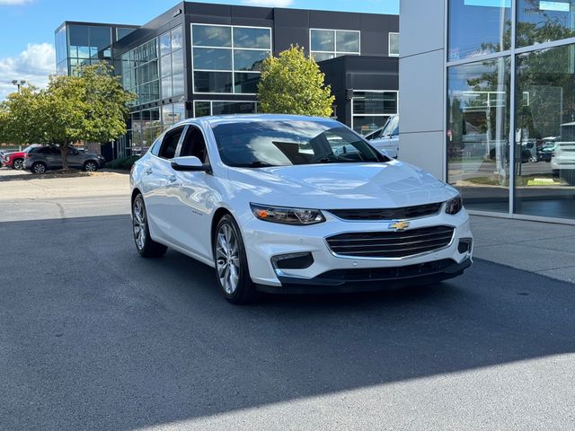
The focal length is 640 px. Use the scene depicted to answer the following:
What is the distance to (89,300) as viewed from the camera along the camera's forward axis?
6.12 meters

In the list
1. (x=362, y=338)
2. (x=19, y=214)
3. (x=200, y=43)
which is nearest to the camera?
(x=362, y=338)

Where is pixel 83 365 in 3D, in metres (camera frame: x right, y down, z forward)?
(-1.39, 1.01, 4.36)

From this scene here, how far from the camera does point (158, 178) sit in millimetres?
7504

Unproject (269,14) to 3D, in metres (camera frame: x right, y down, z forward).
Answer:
(-0.95, -10.31, 33.00)

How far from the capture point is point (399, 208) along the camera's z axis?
5.16m

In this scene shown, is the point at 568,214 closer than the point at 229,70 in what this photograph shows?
Yes

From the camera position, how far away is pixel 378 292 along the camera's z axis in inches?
238

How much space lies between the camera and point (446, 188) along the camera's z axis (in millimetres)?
5809

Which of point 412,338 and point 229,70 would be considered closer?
point 412,338

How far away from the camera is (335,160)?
637 cm

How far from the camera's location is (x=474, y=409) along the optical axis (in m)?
3.55

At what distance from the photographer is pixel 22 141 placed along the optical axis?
31.5m

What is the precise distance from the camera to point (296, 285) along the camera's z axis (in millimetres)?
5117

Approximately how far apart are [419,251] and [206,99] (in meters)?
27.9

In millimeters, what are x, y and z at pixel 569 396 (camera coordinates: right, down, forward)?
(1633, 1050, 3727)

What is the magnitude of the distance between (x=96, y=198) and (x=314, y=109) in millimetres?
13131

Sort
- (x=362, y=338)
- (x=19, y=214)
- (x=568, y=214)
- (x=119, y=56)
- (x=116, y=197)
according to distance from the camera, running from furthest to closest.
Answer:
(x=119, y=56), (x=116, y=197), (x=19, y=214), (x=568, y=214), (x=362, y=338)

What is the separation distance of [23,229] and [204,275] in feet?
19.5

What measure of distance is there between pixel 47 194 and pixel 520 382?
1991cm

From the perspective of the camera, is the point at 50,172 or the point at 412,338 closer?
the point at 412,338

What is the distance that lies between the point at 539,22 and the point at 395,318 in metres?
7.87

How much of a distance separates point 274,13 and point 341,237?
29982mm
